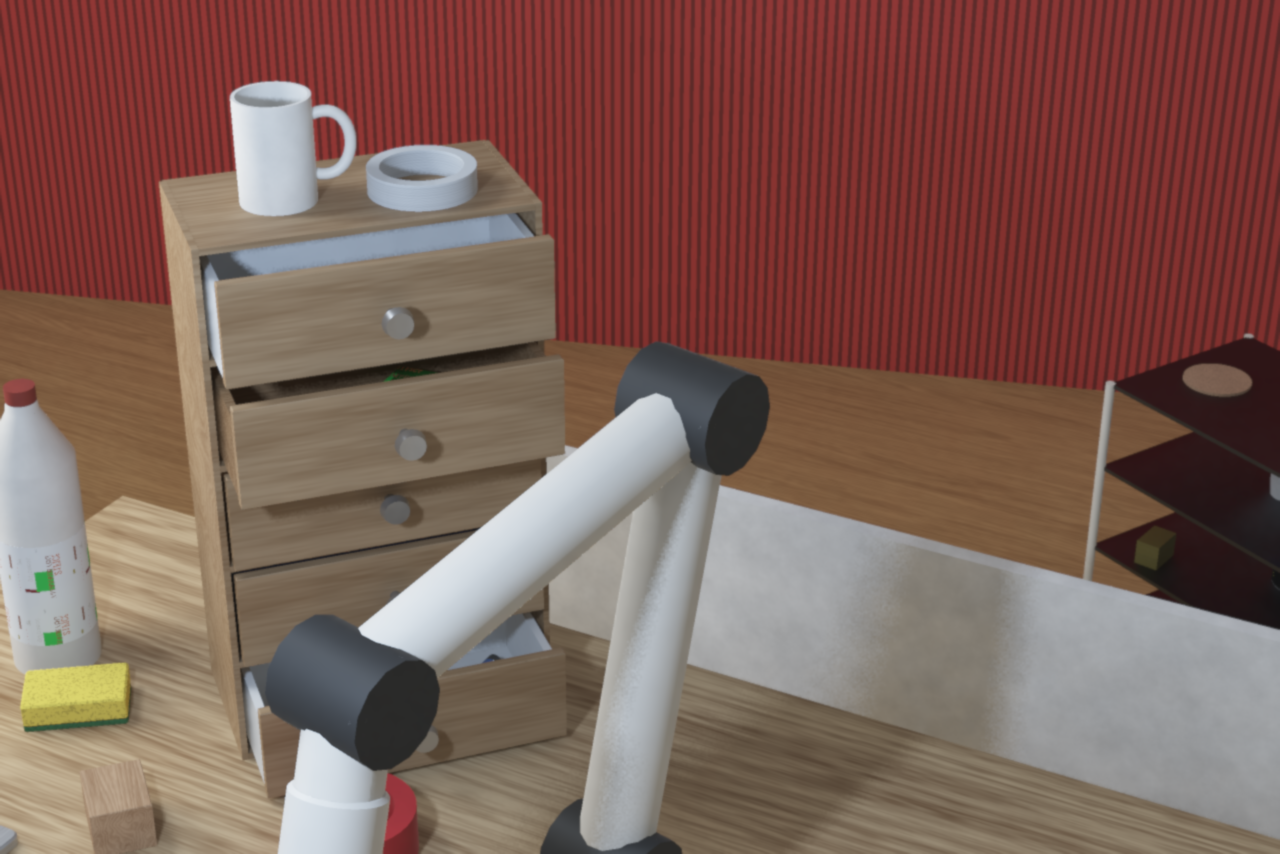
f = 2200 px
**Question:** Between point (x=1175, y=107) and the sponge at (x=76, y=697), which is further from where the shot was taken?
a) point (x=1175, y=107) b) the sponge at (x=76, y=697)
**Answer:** a

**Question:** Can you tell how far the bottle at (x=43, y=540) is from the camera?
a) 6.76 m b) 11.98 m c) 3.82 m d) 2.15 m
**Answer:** d

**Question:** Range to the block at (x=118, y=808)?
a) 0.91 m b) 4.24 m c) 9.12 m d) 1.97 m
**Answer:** d

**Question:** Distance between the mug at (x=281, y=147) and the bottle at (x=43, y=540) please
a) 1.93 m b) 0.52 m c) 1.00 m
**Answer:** b

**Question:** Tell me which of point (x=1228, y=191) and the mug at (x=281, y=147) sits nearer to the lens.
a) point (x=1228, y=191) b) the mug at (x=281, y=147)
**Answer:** b

